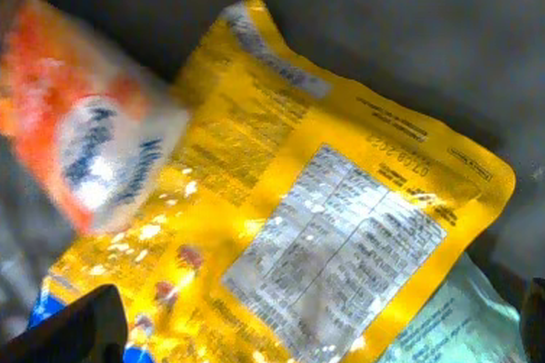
### pointing line of jaws within 0.04 metres of the yellow packet located at <320, 206>
True or false?
True.

### Say whether the pale green packet located at <451, 359> is left of the gripper. True or false?
False.

### Teleop check — nudging the hand 0.2 metres forward, would it still be short of the yellow packet located at <320, 206>? True or false?
False.

### Teleop check — nudging the hand 0.07 metres forward, would it still be short of the pale green packet located at <451, 359>? True or false?
False.

